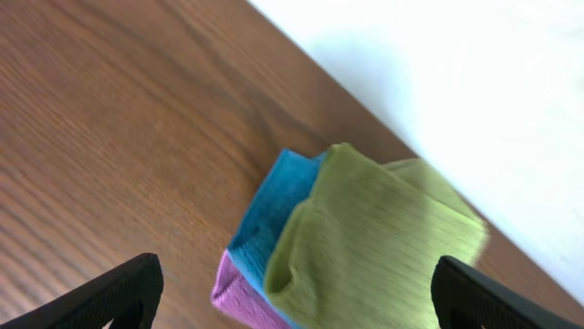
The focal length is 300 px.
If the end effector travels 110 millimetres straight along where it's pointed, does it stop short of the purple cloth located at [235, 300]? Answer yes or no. No.
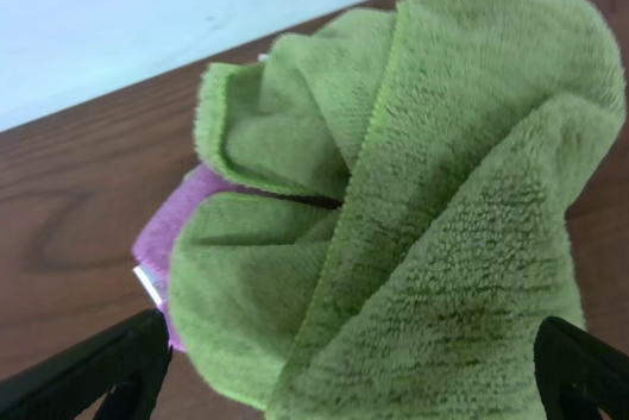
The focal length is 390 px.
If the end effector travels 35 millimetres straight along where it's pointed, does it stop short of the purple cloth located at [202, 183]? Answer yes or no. Yes.
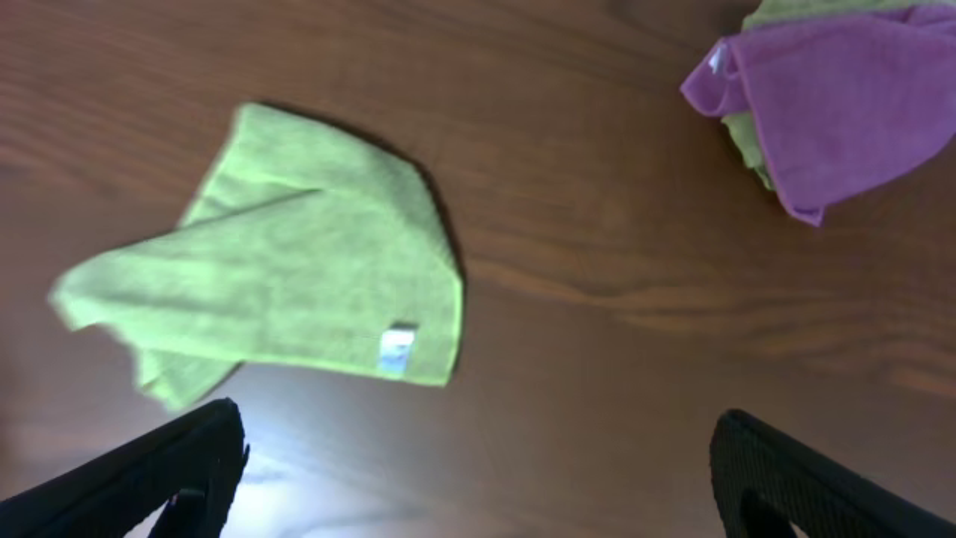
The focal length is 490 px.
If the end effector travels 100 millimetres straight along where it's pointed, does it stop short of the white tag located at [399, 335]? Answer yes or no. Yes.
